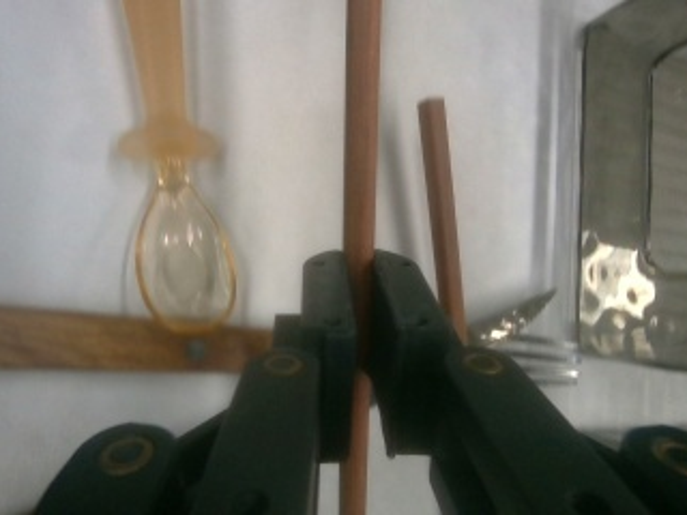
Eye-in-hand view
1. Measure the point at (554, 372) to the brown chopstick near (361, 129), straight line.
16.2 centimeters.
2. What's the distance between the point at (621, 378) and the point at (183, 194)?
20.4 centimeters.
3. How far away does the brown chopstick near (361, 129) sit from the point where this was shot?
8.1 centimeters.
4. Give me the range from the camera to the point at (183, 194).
13.9 centimeters.
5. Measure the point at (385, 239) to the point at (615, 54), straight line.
12.7 centimeters.
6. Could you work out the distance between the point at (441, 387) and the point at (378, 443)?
10.6 centimeters.
